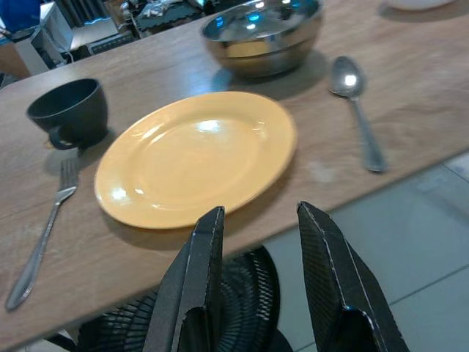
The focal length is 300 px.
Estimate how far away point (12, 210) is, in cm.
32.6
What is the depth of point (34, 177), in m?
0.365
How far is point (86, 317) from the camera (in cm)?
21.5
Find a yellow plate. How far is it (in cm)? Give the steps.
Location: (195, 158)
Endpoints: (95, 194), (295, 126)
Span in the image = sqrt((295 - 95)^2 + (194 - 126)^2) = 211 px
Actual span: about 20.3 cm
Distance from the camera = focal length * actual span / span in the image = 300 * 20.3 / 211 = 28.9 cm
